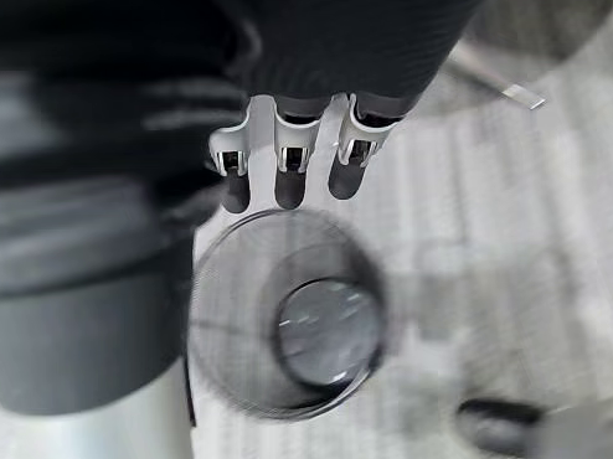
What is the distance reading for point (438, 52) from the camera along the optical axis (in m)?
0.07

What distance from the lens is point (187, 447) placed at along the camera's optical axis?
0.239 ft

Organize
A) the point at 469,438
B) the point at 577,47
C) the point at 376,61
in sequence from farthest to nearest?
the point at 577,47 > the point at 469,438 > the point at 376,61

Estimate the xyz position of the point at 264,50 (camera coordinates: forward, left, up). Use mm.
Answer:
(61, 7, 30)

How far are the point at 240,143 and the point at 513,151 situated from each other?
595mm

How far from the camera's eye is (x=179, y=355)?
6.7cm

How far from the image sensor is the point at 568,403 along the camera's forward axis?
0.50 m

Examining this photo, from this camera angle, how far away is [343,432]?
1.771ft

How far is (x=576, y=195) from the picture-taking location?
57.2 centimetres

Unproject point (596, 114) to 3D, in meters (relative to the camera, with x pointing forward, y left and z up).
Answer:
(0.596, -0.425, 0.170)

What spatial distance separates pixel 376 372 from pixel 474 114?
437 millimetres

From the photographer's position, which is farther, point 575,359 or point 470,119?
point 470,119

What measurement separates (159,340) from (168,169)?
2.9 cm

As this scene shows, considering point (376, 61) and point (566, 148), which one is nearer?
point (376, 61)

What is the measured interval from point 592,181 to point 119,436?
678mm

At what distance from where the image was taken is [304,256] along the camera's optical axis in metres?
0.62

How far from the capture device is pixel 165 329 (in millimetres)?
63

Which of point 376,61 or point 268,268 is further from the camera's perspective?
point 268,268

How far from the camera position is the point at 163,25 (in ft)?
0.15

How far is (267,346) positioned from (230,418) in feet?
0.40

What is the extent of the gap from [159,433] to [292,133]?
0.09 meters

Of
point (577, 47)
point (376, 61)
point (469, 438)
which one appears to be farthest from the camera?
point (577, 47)

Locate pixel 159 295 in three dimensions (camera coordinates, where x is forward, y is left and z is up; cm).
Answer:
(6.0, 2.4, -1.1)
